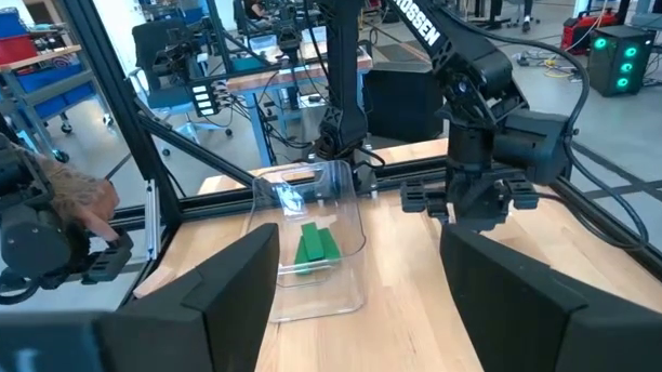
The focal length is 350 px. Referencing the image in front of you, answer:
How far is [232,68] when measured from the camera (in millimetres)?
1909

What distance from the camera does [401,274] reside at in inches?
19.80

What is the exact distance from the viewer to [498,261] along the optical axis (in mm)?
77

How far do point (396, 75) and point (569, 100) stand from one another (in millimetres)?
1734

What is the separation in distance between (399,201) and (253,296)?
597mm

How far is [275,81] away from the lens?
185.5 centimetres

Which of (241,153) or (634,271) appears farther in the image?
(241,153)

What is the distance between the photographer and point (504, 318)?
0.074 meters

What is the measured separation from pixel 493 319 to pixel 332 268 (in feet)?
1.170

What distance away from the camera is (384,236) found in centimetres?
58.1

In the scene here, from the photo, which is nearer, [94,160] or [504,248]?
[504,248]

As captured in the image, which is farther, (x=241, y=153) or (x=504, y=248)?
(x=241, y=153)

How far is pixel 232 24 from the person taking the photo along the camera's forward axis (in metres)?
2.264

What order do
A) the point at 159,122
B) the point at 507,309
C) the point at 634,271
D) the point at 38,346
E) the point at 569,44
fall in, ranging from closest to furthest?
the point at 38,346 < the point at 507,309 < the point at 634,271 < the point at 159,122 < the point at 569,44

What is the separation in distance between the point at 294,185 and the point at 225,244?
0.168 m

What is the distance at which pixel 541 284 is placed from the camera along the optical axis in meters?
0.067

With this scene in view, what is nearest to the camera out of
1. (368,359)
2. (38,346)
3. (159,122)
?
(38,346)

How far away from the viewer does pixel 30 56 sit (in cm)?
308.9

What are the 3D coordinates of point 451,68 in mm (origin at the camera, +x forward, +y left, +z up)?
(399, -139, 136)

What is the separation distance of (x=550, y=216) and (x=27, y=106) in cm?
398.5

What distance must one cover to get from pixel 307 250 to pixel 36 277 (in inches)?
12.85

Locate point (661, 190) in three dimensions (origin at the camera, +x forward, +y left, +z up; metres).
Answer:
(1.837, -1.758, -0.026)

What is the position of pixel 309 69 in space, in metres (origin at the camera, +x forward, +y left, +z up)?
(1.842, 0.113, 0.620)
